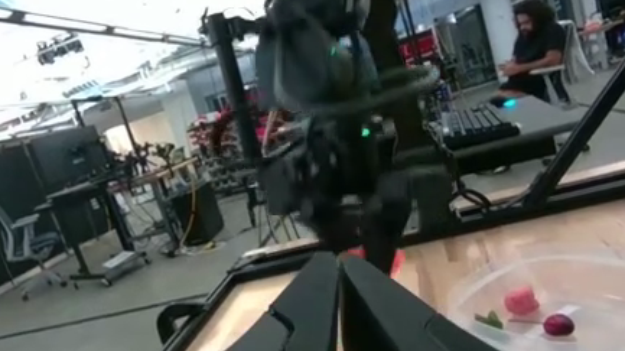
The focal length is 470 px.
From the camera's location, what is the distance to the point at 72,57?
16.382 ft

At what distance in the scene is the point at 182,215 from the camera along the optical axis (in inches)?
173.89

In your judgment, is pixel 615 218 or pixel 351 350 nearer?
pixel 351 350

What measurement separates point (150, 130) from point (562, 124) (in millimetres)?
4789

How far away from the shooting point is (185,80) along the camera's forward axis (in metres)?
5.127

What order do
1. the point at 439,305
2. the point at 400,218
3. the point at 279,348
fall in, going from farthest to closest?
the point at 439,305 > the point at 400,218 > the point at 279,348

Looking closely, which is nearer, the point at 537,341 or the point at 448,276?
the point at 537,341

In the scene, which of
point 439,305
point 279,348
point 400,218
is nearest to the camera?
point 279,348

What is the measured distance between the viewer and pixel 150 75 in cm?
510.1

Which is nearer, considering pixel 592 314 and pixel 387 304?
pixel 387 304

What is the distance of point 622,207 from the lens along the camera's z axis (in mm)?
649

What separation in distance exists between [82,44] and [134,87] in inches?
27.79

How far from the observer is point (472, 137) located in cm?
104.0

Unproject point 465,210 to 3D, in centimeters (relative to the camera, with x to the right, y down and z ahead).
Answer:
(25.2, 5.8, 78.2)

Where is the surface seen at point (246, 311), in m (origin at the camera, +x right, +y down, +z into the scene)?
(-0.105, 0.212, 0.721)

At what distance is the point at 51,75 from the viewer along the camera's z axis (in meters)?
4.980

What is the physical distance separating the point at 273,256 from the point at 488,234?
0.416 meters

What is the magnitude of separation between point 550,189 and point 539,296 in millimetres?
266

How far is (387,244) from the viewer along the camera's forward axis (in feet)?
1.325

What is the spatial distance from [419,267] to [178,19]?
4845 mm

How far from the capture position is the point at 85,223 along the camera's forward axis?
4499 millimetres

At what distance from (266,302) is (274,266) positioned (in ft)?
0.402

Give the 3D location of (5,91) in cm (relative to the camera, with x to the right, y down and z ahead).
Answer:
(-332.9, -90.6, 491.3)
